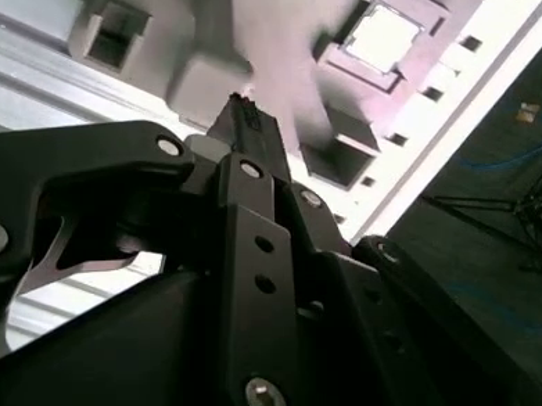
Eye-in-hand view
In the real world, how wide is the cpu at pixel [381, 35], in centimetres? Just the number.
3.6
